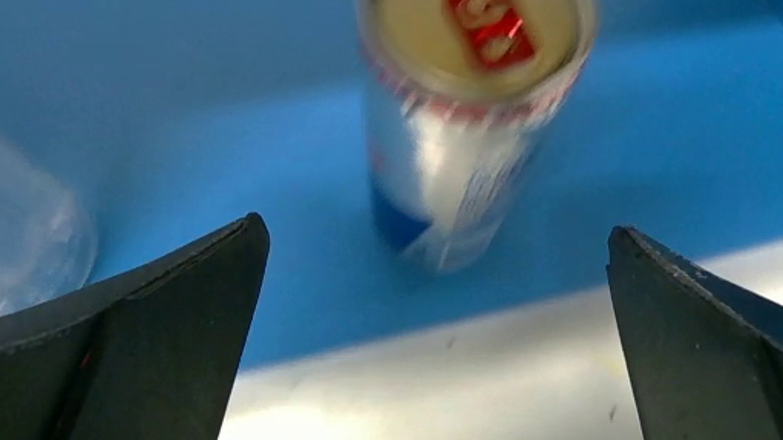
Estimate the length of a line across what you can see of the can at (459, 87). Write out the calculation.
Physical size ≈ 4.5 cm
Edge pixels: (362, 39), (544, 130)
Size in pixels = sqrt((544 - 362)^2 + (130 - 39)^2) = 203 px
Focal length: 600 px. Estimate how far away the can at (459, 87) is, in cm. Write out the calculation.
Depth = focal length * physical size / size in pixels = 600 * 4.5 / 203 = 13.3 cm
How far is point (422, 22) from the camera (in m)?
0.125
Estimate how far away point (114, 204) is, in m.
0.236
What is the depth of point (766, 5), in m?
0.317
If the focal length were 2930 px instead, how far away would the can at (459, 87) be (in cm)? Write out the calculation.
Depth = focal length * physical size / size in pixels = 2930 * 4.5 / 203 = 65.0 cm
